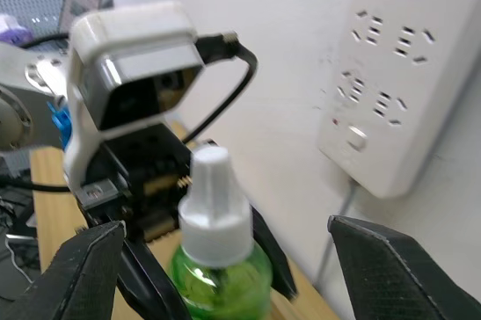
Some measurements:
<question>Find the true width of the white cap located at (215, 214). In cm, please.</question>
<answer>My estimate is 2.6 centimetres.</answer>
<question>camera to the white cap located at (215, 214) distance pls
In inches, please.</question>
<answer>It's 4.8 inches away.</answer>
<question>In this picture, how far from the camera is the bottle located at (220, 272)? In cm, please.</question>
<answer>Its depth is about 13.1 centimetres.</answer>
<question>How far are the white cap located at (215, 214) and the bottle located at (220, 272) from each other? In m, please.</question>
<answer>~0.025 metres</answer>
